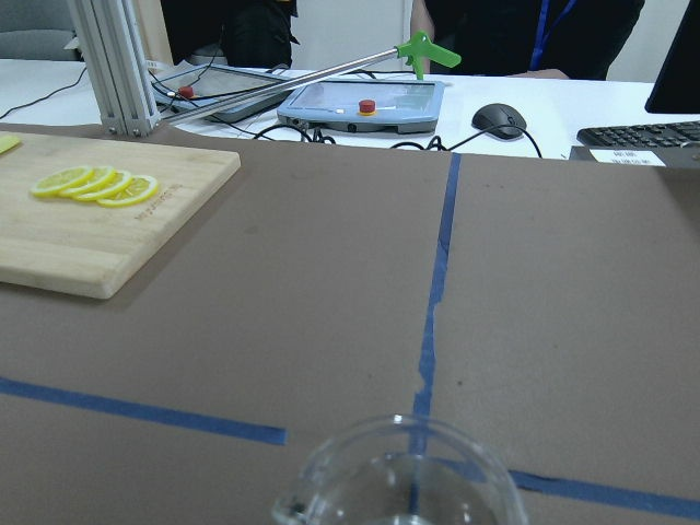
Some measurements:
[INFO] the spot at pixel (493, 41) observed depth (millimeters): 1382
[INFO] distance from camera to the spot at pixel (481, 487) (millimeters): 250
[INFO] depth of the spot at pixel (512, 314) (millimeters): 357
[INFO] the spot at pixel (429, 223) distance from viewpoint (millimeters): 458
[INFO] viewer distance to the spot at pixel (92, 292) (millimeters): 374
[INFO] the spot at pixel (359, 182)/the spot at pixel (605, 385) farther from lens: spot at pixel (359, 182)
